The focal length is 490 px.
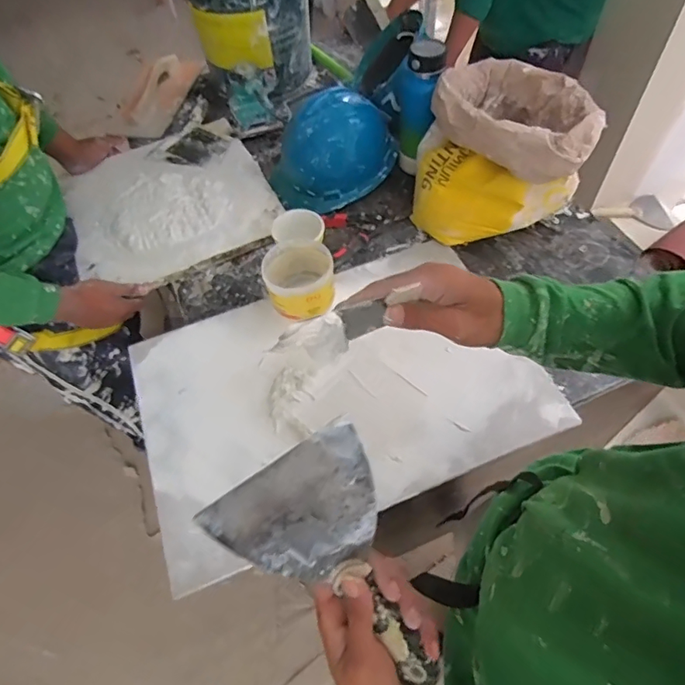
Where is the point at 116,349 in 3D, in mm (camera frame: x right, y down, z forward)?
(-490, 15, 1053)

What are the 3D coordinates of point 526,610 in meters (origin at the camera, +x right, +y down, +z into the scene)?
(0.133, 0.193, 0.353)

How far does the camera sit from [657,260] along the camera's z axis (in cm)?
135.8

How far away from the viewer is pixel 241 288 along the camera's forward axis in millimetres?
896

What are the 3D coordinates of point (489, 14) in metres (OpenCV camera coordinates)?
(0.370, -0.823, 1.223)

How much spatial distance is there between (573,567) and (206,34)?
1.24 meters

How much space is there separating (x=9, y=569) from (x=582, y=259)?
155.8 centimetres

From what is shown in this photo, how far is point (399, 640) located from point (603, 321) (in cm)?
29.3

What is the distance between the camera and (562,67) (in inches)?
52.01

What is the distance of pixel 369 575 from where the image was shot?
1.205 feet

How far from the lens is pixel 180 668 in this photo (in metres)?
1.24

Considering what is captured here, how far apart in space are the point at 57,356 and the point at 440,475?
745 mm

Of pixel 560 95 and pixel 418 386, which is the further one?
pixel 560 95

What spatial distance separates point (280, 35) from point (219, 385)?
0.83m

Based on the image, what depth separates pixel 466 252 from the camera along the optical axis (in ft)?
2.98

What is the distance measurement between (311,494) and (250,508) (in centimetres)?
4.8

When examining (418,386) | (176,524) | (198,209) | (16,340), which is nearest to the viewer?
(176,524)

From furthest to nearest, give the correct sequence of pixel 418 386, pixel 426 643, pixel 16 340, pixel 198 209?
pixel 198 209 → pixel 16 340 → pixel 418 386 → pixel 426 643

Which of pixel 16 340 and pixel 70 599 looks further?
pixel 70 599

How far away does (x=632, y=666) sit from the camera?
249 millimetres

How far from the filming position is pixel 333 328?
0.34 m

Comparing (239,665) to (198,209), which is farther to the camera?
(239,665)

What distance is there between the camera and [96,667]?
1.24 meters
